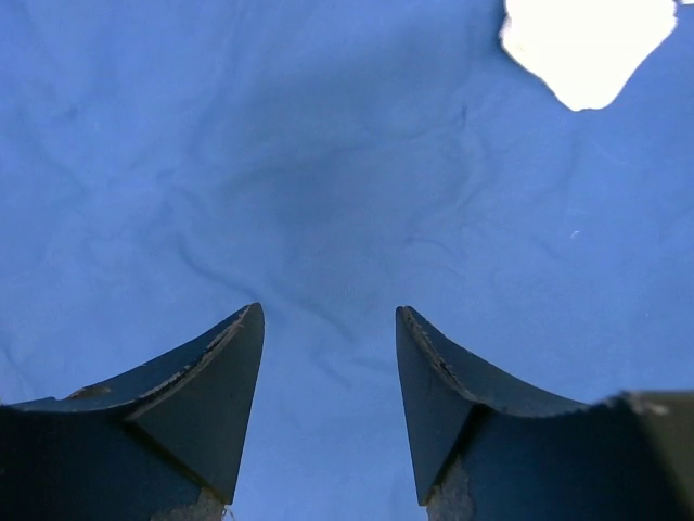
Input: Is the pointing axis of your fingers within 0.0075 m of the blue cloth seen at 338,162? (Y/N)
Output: N
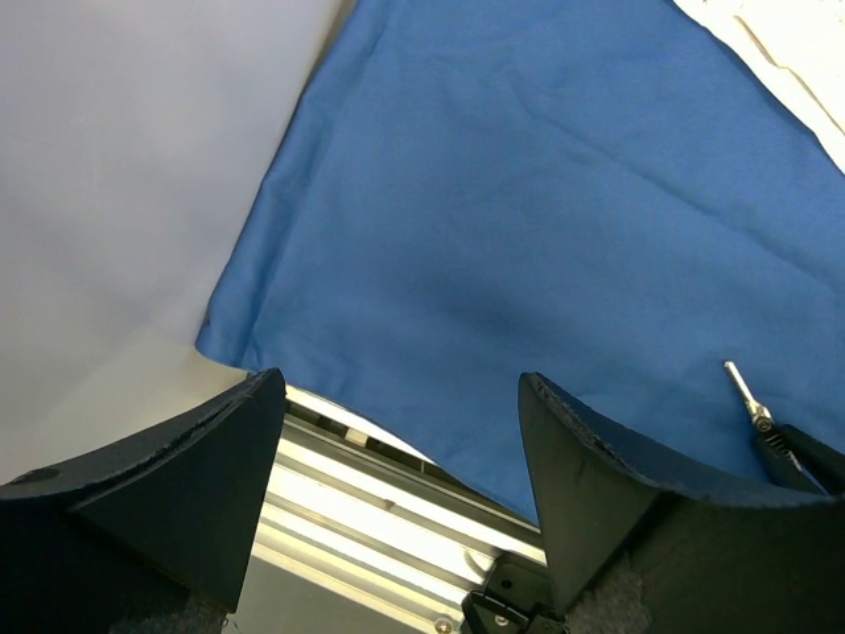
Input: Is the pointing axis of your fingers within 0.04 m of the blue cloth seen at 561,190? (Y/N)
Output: N
